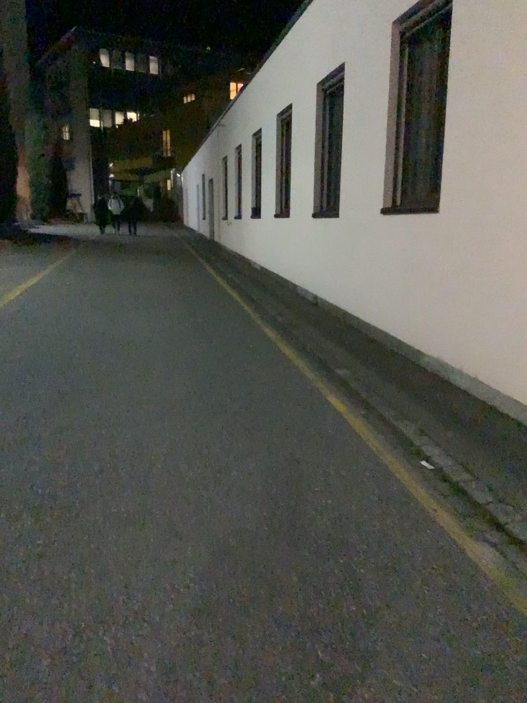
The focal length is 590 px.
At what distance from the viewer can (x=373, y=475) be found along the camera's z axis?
3180 millimetres

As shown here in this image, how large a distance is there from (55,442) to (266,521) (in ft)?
4.80

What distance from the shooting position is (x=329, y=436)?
3689 mm

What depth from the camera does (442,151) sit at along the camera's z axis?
457cm

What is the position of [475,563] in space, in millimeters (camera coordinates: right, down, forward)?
(875, 902, 2414)

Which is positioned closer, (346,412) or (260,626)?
(260,626)

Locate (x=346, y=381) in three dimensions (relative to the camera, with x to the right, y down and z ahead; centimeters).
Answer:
(68, 31, 476)

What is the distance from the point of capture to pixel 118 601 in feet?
6.85

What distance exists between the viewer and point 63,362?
4.99m

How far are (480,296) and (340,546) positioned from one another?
93.0 inches

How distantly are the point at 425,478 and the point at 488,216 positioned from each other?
191 cm

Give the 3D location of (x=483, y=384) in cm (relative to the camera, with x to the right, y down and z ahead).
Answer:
(157, 29, 418)

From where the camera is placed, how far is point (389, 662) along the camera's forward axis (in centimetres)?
187

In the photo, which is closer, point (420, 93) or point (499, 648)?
point (499, 648)

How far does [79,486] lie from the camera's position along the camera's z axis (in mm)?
2904

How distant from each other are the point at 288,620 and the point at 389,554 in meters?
0.61

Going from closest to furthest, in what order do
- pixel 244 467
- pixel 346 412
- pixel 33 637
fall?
1. pixel 33 637
2. pixel 244 467
3. pixel 346 412

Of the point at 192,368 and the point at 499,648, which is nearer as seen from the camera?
the point at 499,648

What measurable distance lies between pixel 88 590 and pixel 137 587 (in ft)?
0.58

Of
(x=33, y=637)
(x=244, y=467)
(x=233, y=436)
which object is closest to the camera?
(x=33, y=637)

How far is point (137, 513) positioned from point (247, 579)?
0.68 metres

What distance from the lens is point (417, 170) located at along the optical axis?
499 cm

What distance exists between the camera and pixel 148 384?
453 cm
